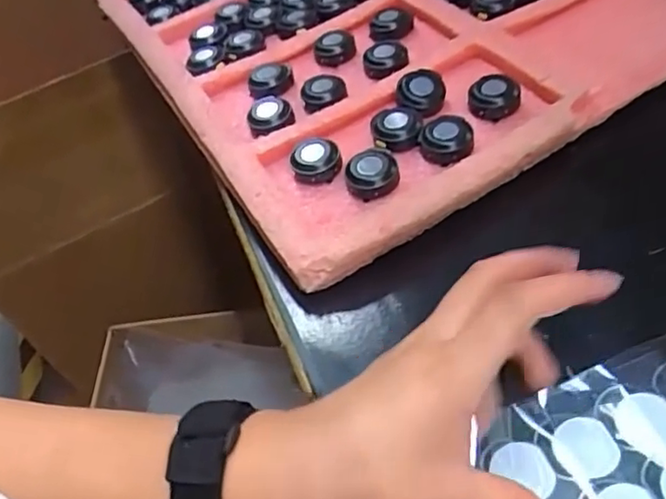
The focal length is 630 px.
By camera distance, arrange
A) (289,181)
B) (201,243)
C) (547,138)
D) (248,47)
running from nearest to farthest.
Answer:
(547,138) < (289,181) < (248,47) < (201,243)

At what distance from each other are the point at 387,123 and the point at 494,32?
104 millimetres

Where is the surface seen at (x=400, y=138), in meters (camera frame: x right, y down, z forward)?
(0.038, -0.062, 0.356)

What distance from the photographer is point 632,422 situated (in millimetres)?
253

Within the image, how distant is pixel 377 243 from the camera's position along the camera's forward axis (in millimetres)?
315

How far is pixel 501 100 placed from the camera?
359 mm

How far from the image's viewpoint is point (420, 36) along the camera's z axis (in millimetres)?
435

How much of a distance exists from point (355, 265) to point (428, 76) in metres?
0.133

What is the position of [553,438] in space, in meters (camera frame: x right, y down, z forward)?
(0.088, 0.076, 0.254)

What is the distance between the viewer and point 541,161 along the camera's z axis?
34.7cm

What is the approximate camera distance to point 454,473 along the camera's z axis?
0.710 feet

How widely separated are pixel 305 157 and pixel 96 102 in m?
0.531

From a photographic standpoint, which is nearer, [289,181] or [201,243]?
[289,181]

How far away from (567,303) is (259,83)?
0.904ft

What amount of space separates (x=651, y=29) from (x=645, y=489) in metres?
0.276

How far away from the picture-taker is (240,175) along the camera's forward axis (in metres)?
0.366

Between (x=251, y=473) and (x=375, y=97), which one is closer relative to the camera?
(x=251, y=473)

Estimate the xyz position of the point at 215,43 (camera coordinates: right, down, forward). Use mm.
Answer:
(-88, -154, 474)

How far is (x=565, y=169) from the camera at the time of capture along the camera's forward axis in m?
0.348

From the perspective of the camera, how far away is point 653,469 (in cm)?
24.0

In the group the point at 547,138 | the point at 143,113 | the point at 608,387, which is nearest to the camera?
the point at 608,387

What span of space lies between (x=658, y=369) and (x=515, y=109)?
16.6 cm

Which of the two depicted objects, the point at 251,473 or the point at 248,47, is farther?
the point at 248,47
